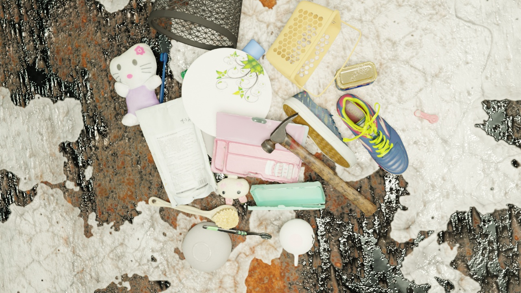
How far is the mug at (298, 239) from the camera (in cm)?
95.9
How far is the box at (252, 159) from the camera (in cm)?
95.4
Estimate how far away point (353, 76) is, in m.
0.891
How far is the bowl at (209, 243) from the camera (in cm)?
101.2
